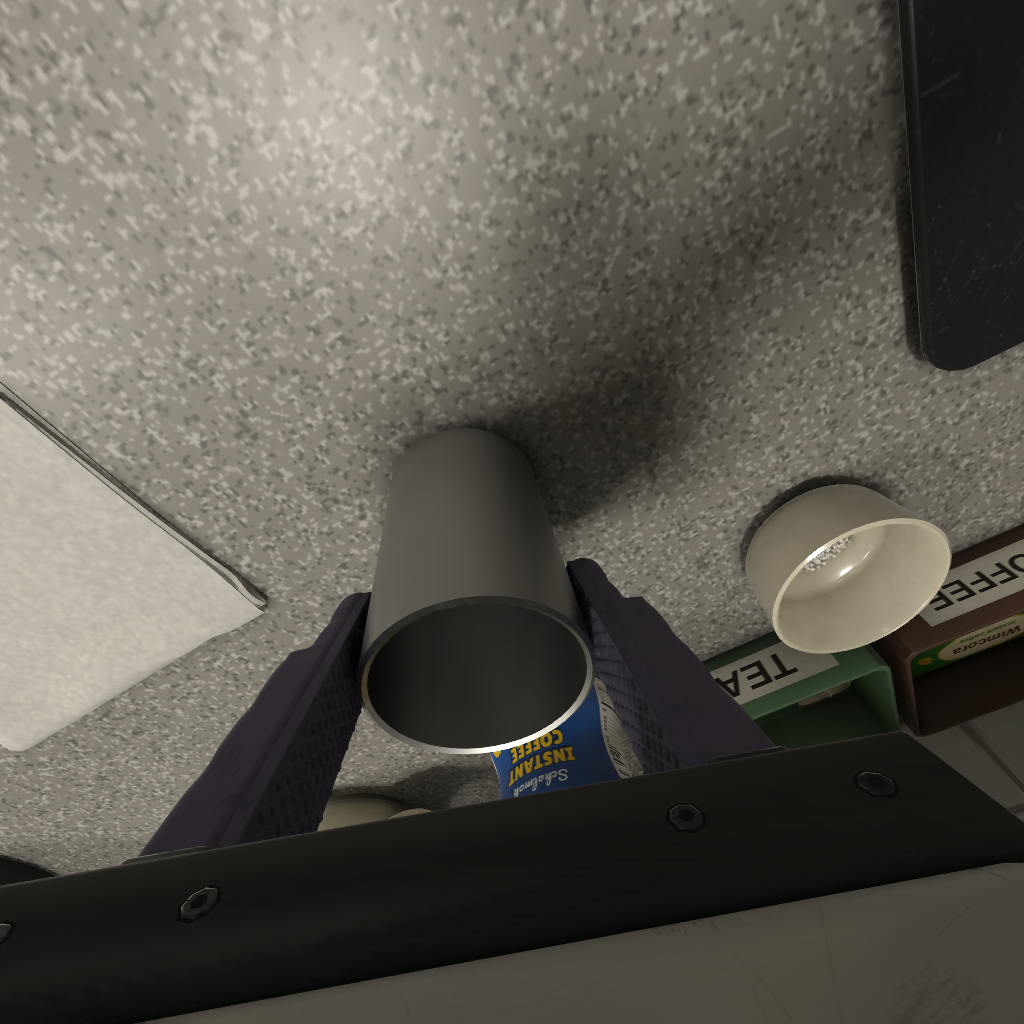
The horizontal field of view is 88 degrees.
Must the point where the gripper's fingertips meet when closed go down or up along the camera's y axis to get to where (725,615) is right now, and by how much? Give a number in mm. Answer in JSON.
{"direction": "down", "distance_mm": 29}

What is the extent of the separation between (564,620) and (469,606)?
0.309ft

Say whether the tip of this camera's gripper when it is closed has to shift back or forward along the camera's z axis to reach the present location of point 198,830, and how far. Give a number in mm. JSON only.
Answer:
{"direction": "back", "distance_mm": 116}

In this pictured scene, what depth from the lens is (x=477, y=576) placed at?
0.497ft

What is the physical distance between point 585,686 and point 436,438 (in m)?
0.121

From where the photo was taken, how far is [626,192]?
198mm

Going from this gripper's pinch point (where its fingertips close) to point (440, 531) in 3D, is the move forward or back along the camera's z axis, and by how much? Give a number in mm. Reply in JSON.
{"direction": "back", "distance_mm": 32}

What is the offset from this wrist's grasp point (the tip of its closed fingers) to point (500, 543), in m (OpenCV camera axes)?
(0.011, -0.026, -0.038)

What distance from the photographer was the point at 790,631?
286 mm

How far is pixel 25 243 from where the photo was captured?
0.185 metres

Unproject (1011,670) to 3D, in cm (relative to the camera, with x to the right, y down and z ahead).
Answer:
(32.9, 10.4, 35.0)

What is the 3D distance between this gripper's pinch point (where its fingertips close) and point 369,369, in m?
0.107

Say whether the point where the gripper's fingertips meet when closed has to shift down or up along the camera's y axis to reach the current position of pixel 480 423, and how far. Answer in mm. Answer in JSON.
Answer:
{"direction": "up", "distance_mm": 76}

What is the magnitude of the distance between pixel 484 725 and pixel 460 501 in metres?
0.081

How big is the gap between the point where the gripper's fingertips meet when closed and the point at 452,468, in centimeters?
5.3

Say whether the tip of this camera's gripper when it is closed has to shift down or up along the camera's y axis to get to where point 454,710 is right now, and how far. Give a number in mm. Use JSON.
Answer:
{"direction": "down", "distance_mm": 37}

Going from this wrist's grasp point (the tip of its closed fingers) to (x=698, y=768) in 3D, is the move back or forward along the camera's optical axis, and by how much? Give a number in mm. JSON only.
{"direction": "back", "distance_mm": 132}

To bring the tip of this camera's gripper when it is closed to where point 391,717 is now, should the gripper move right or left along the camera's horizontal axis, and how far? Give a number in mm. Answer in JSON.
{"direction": "left", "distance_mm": 25}

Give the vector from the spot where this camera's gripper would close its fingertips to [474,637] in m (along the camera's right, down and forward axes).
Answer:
(-0.001, 0.017, 0.020)

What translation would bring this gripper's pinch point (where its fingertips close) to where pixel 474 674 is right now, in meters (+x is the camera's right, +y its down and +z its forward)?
(0.000, 0.028, 0.005)
